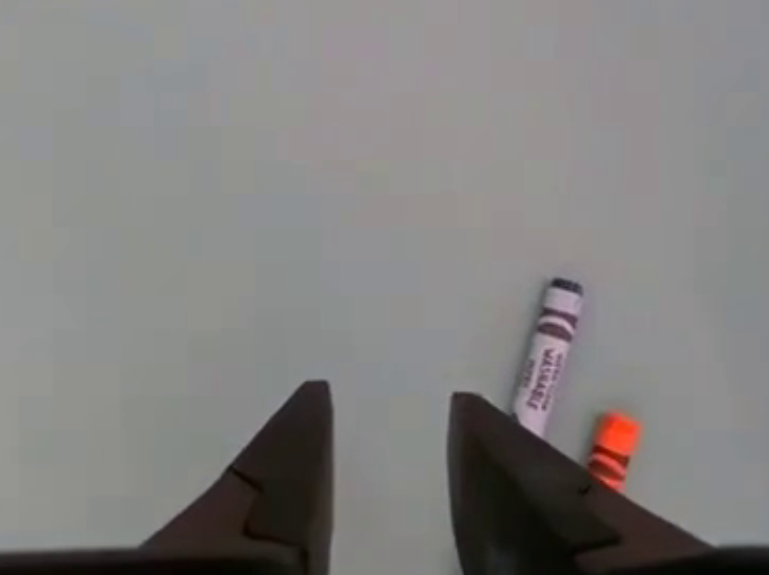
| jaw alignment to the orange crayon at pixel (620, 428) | Right: 5.3 centimetres, then down: 2.2 centimetres. |
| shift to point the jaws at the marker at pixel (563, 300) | Right: 3.9 centimetres, then up: 0.5 centimetres. |
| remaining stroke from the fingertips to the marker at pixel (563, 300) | 4.2 centimetres. |
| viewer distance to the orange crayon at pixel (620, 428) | 15.0 centimetres. |
